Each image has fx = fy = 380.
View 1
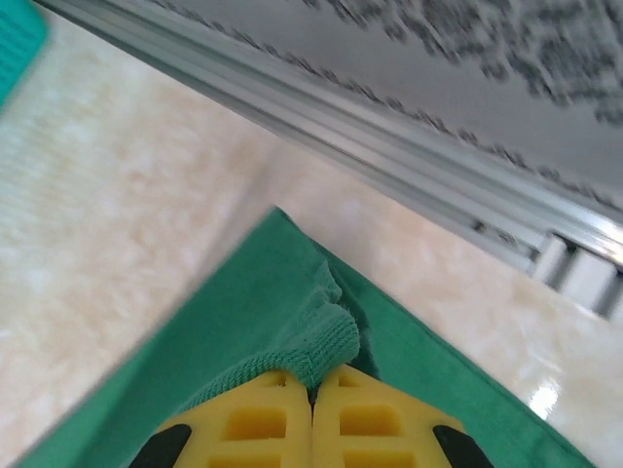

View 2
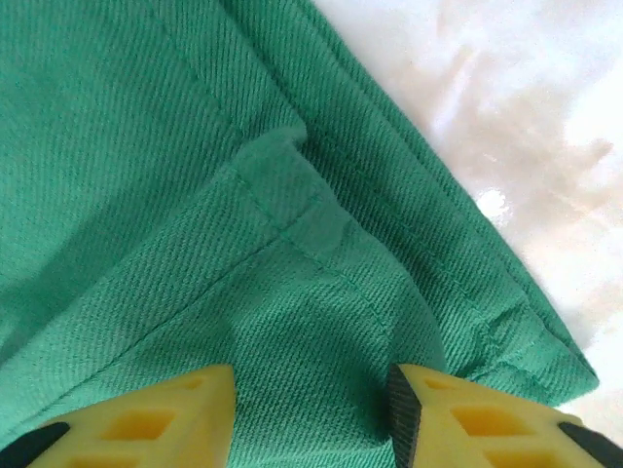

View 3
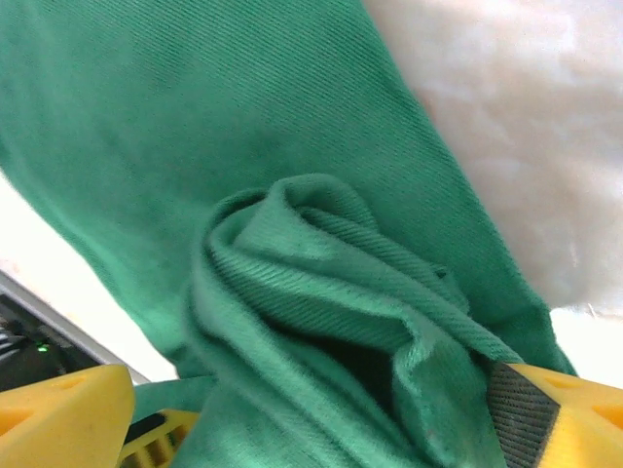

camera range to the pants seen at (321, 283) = 10.3 centimetres
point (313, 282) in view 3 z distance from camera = 10.3 centimetres
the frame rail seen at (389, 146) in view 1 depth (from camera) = 27.3 centimetres
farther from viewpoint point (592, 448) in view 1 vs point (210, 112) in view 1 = point (210, 112) in view 1
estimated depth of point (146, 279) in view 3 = 24.1 centimetres
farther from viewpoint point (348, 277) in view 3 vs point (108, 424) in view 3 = point (348, 277) in view 3
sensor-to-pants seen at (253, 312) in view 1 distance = 24.7 centimetres
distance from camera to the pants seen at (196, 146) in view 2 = 8.7 centimetres
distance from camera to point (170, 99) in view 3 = 17.6 centimetres
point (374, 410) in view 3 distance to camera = 10.2 centimetres
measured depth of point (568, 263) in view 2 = 10.3 centimetres
